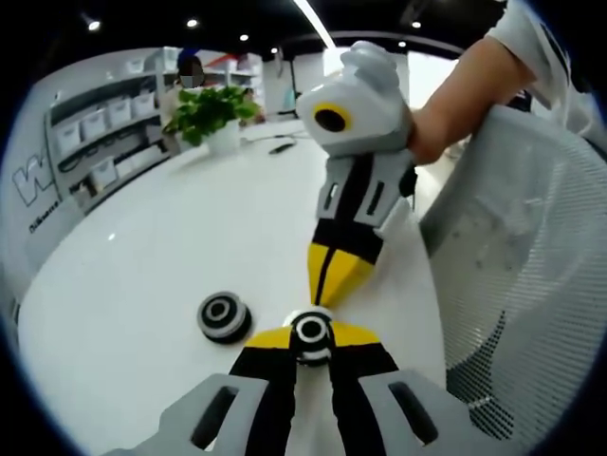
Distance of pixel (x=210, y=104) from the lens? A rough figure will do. The distance from the camera to pixel (x=210, y=104) is 55 centimetres.
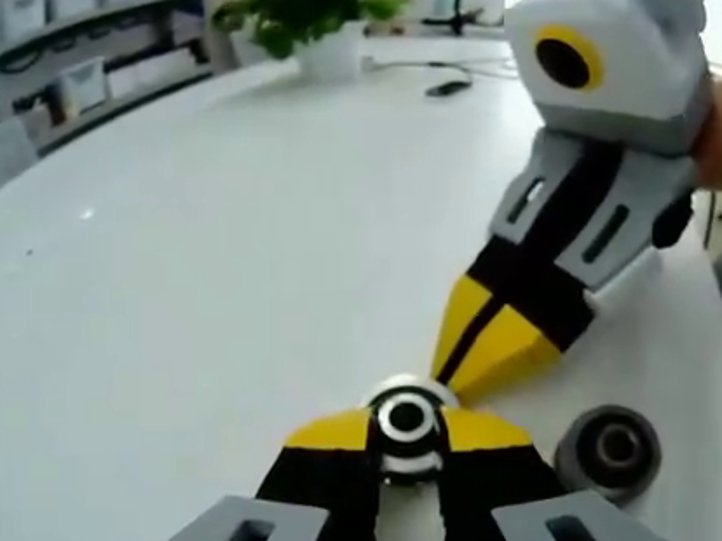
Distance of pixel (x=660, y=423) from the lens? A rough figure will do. The distance from the camera to pixel (x=660, y=423) is 12 centimetres.
